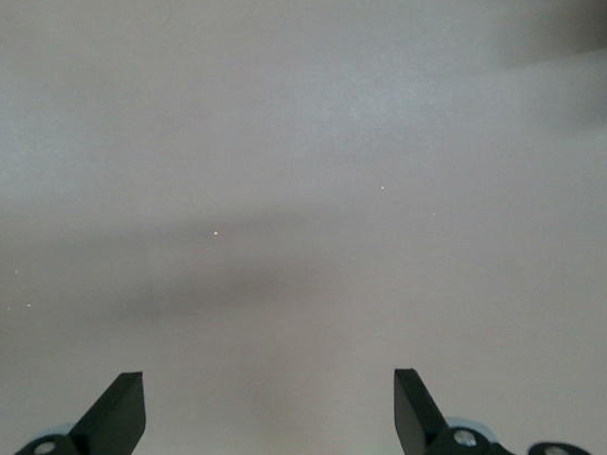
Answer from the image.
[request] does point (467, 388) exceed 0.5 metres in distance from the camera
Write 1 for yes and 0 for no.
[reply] 1
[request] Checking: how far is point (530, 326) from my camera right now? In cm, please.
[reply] 63.0 centimetres
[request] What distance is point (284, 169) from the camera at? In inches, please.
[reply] 23.6 inches
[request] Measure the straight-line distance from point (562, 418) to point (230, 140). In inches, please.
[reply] 25.7 inches
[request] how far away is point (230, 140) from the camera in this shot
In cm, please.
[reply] 59.3 centimetres
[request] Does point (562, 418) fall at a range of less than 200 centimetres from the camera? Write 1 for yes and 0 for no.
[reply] 1
